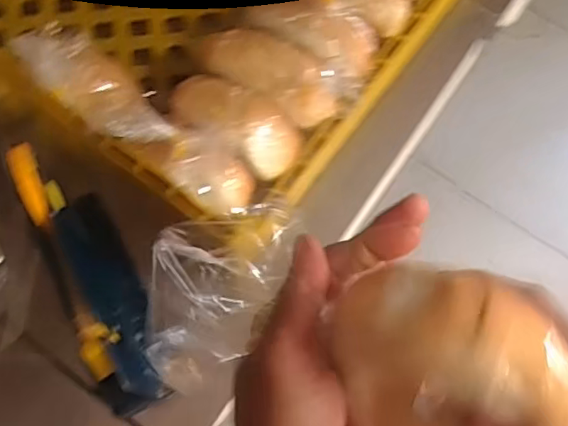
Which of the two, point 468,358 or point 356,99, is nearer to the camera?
point 468,358

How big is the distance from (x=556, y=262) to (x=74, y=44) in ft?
4.213

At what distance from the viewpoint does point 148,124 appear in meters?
0.459

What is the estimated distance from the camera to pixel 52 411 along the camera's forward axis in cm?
51.6

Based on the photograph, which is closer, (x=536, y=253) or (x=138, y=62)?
(x=138, y=62)

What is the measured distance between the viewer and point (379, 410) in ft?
0.790

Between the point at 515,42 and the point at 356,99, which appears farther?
the point at 515,42

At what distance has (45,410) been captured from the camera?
1.685ft

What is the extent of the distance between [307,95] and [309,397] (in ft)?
1.119

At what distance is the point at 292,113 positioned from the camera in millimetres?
541

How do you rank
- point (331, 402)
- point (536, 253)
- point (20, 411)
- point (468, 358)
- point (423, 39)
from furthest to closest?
point (536, 253) → point (423, 39) → point (20, 411) → point (331, 402) → point (468, 358)

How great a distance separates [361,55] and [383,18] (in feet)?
0.167

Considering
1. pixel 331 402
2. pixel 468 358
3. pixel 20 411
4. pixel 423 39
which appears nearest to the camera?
pixel 468 358

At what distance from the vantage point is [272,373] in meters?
0.230

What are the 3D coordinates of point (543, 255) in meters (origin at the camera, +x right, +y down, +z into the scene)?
(0.657, 0.109, 1.419)

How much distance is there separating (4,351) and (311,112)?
365 mm

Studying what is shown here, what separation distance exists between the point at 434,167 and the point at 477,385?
1.337m

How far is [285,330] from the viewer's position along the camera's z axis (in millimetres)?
238

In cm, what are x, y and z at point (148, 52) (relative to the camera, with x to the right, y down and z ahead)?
(-15.5, -18.5, 64.3)

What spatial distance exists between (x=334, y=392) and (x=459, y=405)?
5.5 cm

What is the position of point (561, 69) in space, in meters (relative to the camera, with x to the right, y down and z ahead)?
(0.761, -0.391, 1.532)

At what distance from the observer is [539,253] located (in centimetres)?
142.2

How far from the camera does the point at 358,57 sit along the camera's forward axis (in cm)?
55.6
